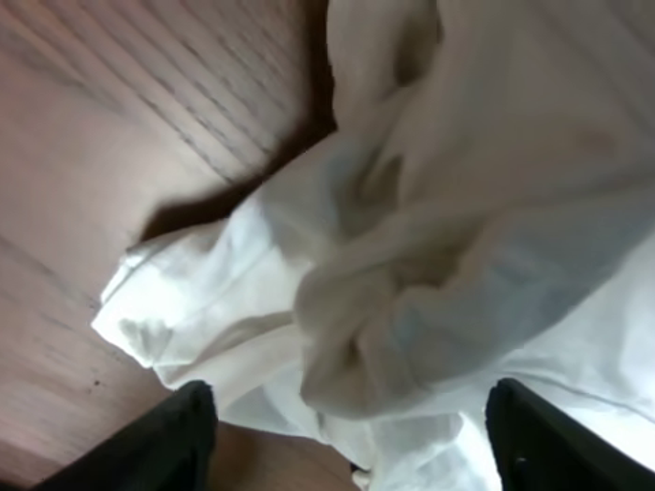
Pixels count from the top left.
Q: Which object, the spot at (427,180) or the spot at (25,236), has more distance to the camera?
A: the spot at (25,236)
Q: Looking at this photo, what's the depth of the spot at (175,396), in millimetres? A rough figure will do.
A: roughly 83 millimeters
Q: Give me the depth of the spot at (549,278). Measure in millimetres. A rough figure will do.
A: roughly 124 millimeters
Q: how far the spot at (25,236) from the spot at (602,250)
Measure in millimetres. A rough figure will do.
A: roughly 183 millimeters
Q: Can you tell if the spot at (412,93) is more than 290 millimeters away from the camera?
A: nope
